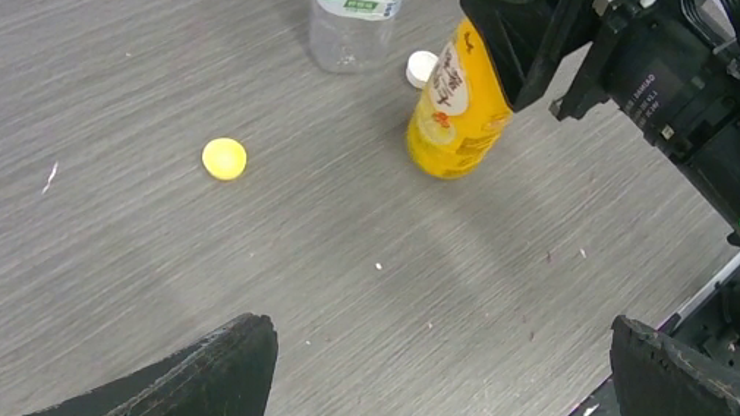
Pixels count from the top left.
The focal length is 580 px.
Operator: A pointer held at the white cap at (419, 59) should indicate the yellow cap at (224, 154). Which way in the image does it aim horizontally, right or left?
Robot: left
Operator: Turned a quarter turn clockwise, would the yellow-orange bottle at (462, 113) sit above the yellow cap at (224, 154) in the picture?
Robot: no
